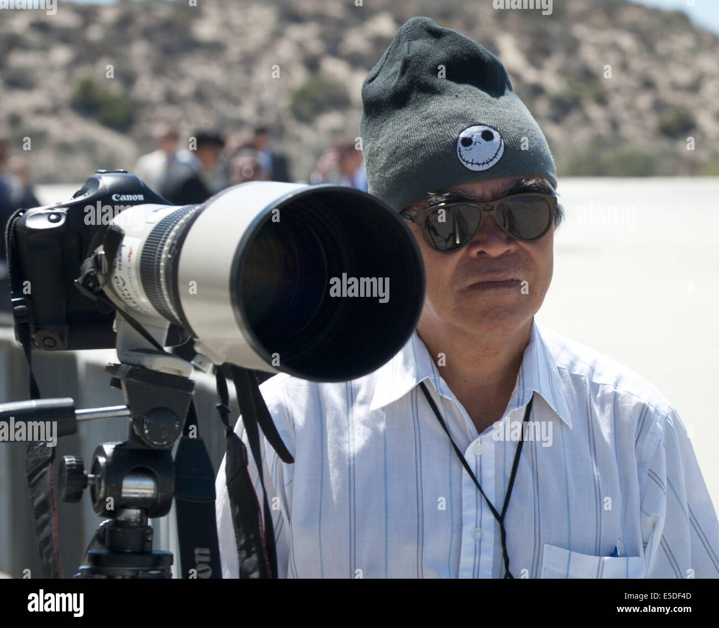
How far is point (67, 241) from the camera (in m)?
1.901
